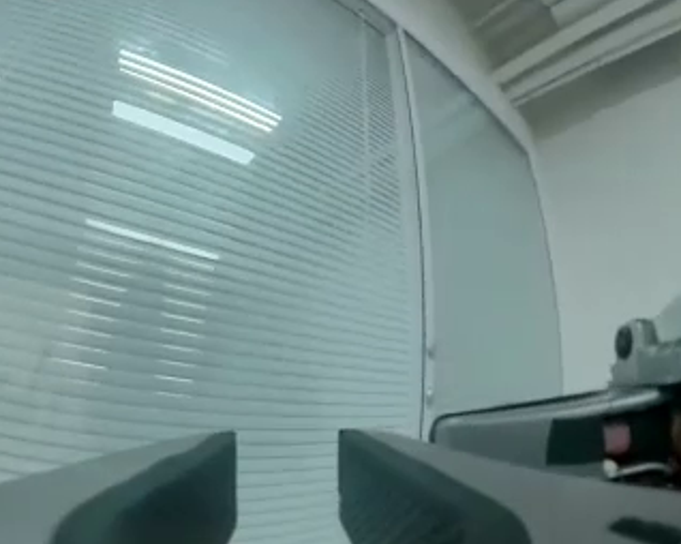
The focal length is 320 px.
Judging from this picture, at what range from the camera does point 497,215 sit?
1137 mm

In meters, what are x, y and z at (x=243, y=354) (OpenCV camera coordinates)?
(-0.140, 0.121, 0.446)

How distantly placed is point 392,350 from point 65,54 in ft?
2.605

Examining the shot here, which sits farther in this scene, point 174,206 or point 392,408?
point 392,408

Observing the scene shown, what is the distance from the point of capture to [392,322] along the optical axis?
65.8 cm

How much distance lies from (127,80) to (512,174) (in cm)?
148.6

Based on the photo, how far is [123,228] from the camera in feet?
1.225

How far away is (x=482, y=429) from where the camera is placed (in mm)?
132

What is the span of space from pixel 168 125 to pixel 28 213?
25.1cm

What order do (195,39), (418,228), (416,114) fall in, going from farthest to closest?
(416,114), (418,228), (195,39)

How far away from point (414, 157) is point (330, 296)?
19.81 inches

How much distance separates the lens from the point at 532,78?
1.579m

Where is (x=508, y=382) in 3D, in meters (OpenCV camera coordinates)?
(0.523, 0.332, 0.933)

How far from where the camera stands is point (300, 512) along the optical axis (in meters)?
0.439

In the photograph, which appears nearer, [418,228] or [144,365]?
[144,365]

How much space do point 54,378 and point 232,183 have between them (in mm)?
385

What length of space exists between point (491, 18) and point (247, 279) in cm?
226.5

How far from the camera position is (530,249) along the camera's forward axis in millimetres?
1287

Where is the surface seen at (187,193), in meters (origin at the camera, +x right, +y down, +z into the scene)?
(-0.227, -0.120, 0.443)

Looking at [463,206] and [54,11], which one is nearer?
[54,11]

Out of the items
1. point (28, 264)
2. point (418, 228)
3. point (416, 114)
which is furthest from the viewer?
point (416, 114)

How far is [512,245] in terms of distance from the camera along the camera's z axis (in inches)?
45.80

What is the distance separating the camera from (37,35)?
0.313 metres
